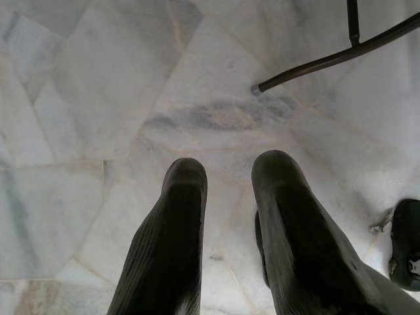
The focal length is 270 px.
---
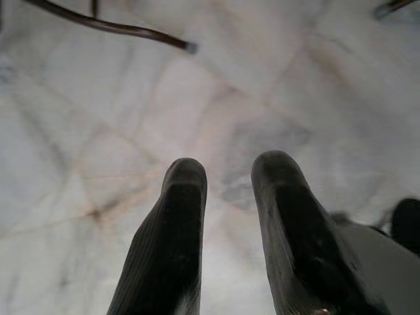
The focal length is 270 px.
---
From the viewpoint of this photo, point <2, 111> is 0.834 m away.
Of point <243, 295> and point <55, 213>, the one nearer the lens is point <243, 295>.
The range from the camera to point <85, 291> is 0.724 m.
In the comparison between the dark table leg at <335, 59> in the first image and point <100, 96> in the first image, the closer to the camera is the dark table leg at <335, 59> in the first image.
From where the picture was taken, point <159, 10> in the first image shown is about 0.679 m away.
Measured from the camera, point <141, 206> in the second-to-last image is 0.660 m away.
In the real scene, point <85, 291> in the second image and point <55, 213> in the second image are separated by 0.235 m, point to point.
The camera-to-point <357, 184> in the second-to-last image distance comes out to 0.595 m.
